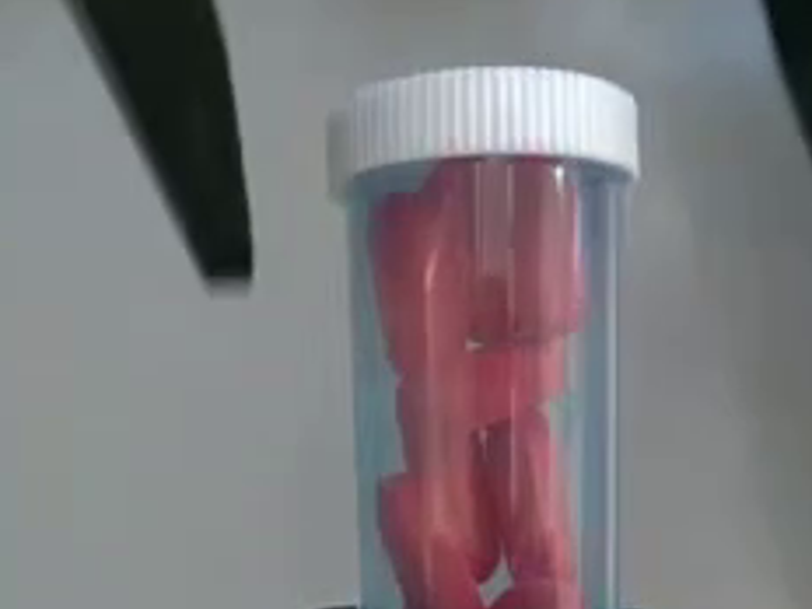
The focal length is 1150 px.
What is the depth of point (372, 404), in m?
0.097
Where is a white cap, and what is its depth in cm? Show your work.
Pixel: (467, 113)
Edges: (329, 132), (636, 118)
Apparent span = √((636 − 329)² + (132 − 118)²) = 307 px
Actual span ≈ 2.6 cm
Distance from the camera = focal length × actual span ÷ apparent span = 1150 × 2.6 ÷ 307 = 9.7 cm
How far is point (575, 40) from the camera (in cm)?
44.4
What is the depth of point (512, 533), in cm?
9.3
